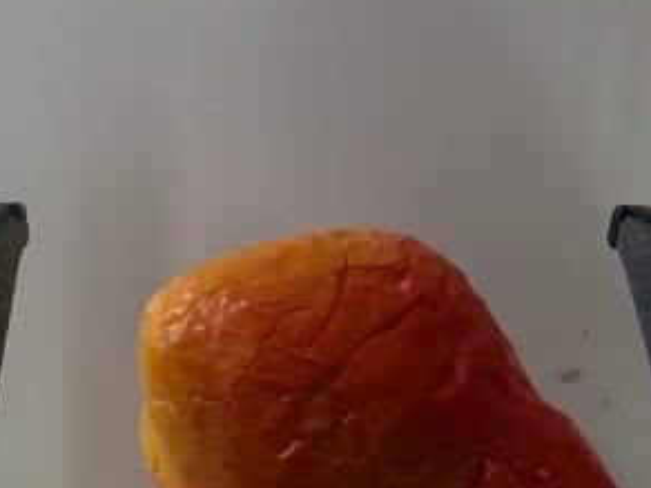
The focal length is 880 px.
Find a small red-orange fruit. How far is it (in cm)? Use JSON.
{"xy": [377, 406], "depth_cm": 11.4}
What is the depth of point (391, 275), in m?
0.121
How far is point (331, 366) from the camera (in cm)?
11.6
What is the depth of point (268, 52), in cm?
20.1
